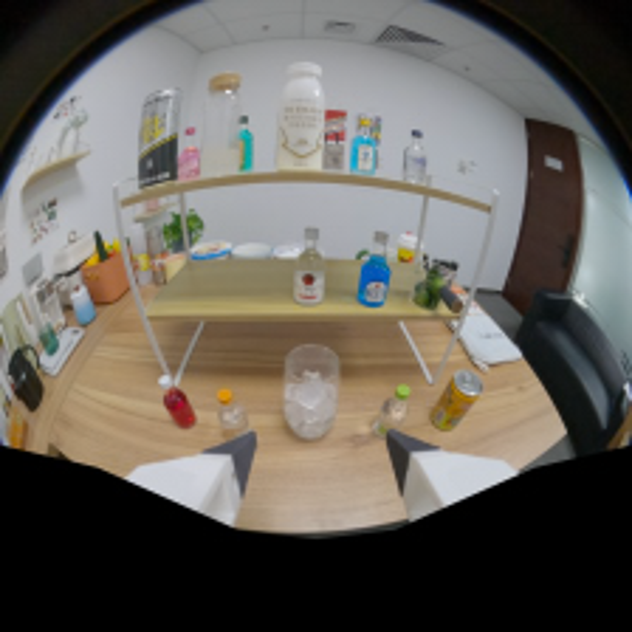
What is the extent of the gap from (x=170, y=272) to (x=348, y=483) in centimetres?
71.8

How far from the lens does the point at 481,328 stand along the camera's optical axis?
1.776ft

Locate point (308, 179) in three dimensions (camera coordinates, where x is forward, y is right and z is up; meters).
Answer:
(0.218, -0.007, 0.138)

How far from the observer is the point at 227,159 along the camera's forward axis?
21.6 centimetres

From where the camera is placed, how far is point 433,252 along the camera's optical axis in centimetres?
218.2

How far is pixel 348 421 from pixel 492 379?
1.105 ft

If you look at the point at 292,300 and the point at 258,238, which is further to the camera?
the point at 258,238

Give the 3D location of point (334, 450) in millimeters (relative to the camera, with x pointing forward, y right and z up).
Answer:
(312, 26, -186)

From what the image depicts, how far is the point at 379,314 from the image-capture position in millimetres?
316

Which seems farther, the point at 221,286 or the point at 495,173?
the point at 495,173

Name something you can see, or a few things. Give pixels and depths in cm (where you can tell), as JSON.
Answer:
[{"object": "wooden worktop", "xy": [128, 410], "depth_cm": 31.7}, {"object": "clear ice-filled glass", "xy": [311, 390]}]

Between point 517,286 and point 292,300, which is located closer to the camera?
point 292,300

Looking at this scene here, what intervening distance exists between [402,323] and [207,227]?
6.373 feet

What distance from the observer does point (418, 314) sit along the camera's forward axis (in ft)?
1.052

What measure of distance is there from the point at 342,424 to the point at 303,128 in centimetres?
39.1

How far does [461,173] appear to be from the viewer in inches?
67.52

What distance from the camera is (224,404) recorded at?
0.268 metres

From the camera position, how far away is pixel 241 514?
219 mm
